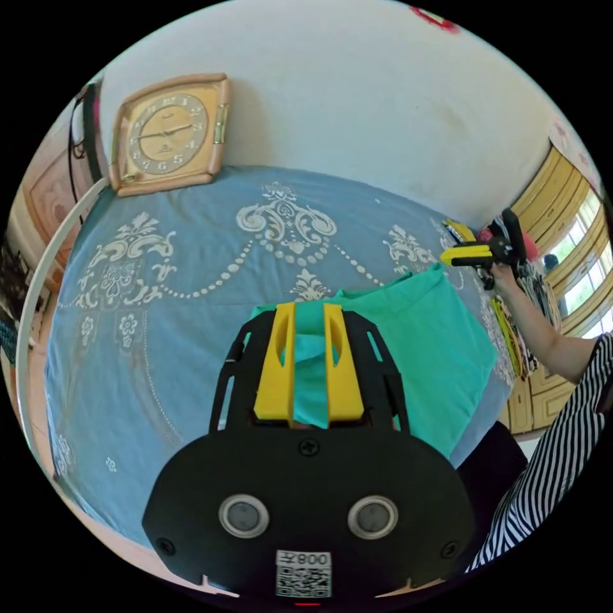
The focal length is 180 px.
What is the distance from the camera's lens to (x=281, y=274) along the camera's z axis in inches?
13.75

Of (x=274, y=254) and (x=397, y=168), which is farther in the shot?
(x=397, y=168)

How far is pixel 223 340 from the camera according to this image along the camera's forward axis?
263 mm

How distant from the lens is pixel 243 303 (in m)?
0.300

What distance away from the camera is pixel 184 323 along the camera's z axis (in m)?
0.255

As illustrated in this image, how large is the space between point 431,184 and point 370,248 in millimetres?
774

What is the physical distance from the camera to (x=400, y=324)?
1.090 feet

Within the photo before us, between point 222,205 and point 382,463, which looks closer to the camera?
point 382,463

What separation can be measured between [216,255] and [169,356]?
215mm

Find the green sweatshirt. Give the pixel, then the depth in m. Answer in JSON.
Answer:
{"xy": [421, 345], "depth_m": 0.318}

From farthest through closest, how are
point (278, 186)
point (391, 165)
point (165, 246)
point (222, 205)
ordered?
point (391, 165)
point (278, 186)
point (222, 205)
point (165, 246)

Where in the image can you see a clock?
(168, 143)

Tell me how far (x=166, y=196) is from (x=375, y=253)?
0.653m

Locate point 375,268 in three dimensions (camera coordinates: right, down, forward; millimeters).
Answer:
(173, -109, 433)

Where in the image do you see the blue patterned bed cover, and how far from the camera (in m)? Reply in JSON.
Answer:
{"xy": [159, 318], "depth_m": 0.243}

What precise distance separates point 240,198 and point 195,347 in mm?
417

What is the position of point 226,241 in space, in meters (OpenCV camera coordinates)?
(-0.180, -0.153, 0.351)

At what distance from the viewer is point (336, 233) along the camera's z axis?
454 mm

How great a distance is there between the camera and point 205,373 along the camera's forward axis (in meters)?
0.232

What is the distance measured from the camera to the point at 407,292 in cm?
39.7
